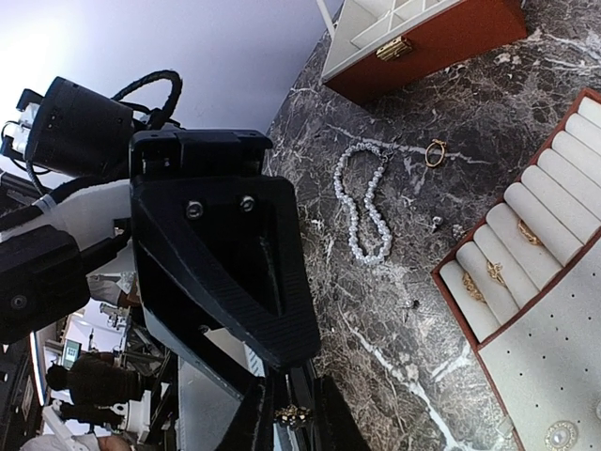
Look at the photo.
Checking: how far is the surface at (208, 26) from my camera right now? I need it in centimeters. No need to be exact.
Its depth is about 58cm.
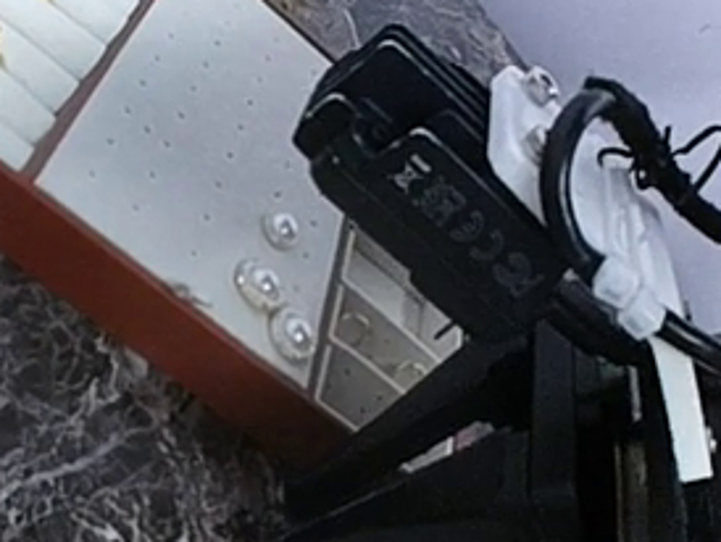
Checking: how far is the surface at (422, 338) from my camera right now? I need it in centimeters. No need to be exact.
Its depth is about 29cm.
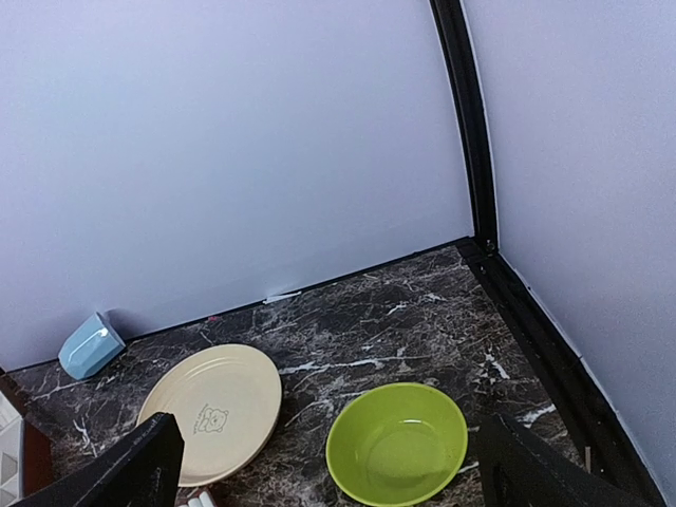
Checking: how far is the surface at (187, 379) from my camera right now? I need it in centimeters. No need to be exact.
Its depth is about 44cm.
